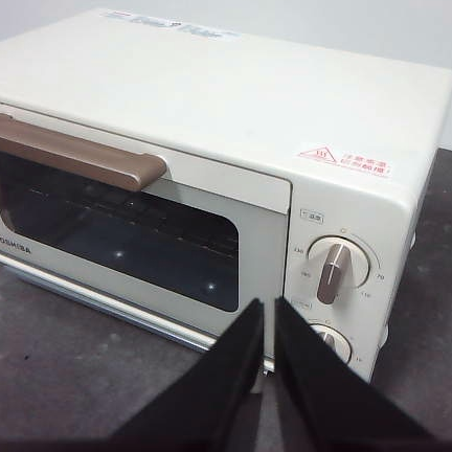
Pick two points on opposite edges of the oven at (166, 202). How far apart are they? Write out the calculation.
Actual size: about 27.0 cm
Opposite edges: (145, 326), (197, 27)
Apparent size = sqrt((197 - 145)^2 + (326 - 27)^2) = 303 px
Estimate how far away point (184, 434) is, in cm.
6.6
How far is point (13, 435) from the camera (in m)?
0.334
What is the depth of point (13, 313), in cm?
42.2
